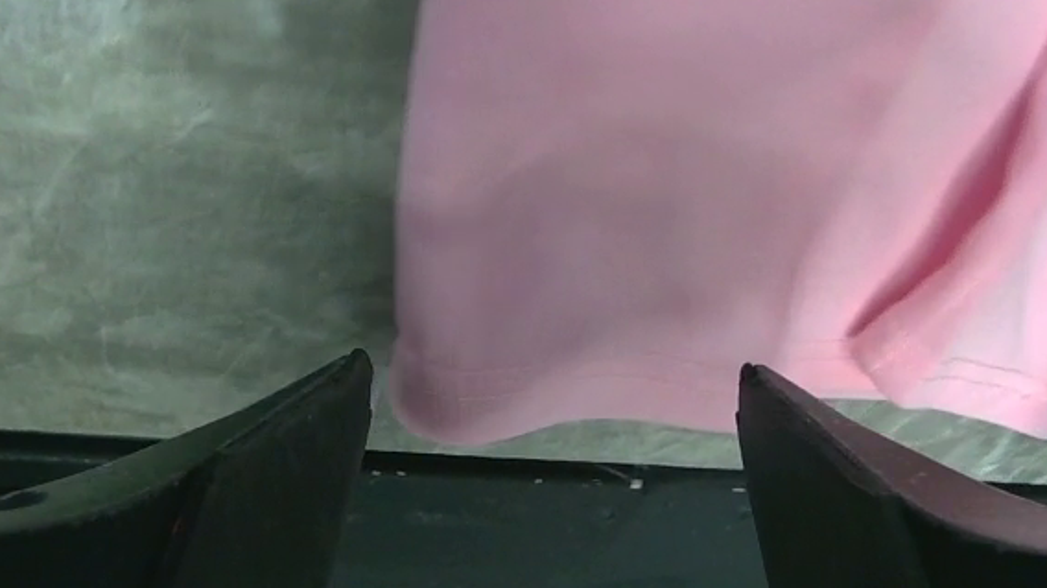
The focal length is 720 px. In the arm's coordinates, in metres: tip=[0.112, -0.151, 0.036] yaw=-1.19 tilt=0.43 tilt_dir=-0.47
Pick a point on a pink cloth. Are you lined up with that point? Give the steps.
Pink cloth: pixel (815, 111)
Where the gripper would land: (518, 299)
Offset right in the picture ≈ 0.073 m
Offset up in the picture ≈ 0.039 m
Picture right, in the arm's axes = (cos(yaw), sin(yaw)) = (cos(-1.19), sin(-1.19)) = (0.372, -0.928)
Picture up, in the arm's axes = (-sin(yaw), cos(yaw)) = (0.928, 0.372)
Move = offset right · picture right + offset up · picture up = 0.073 · (0.372, -0.928) + 0.039 · (0.928, 0.372) = (0.063, -0.053) m
Goal = tip + move = (0.112, -0.151) + (0.063, -0.053) = (0.175, -0.204) m
Length of the move = √(0.063² + (-0.053)²) = 0.082 m
Lined up (within 0.02 m)? 0.082 ≥ 0.02, so no
